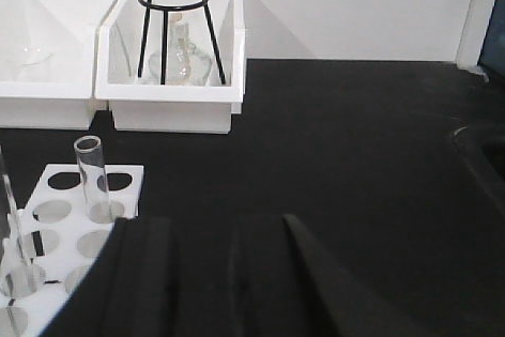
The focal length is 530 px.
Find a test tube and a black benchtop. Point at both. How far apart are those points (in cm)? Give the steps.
Test tube: at (89, 146), depth: about 31.3 cm
Black benchtop: at (338, 144), depth: about 57.2 cm
Offset in the image plane: about 21.4 cm
Depth offset = 57.2 - 31.3 = 25.9 cm
Total distance = sqrt(offset in the image plane^2 + depth offset^2) = sqrt(21.4^2 + 25.9^2) = 33.6 cm
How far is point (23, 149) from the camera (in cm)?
56.2
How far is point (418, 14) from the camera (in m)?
0.73
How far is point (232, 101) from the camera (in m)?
0.54
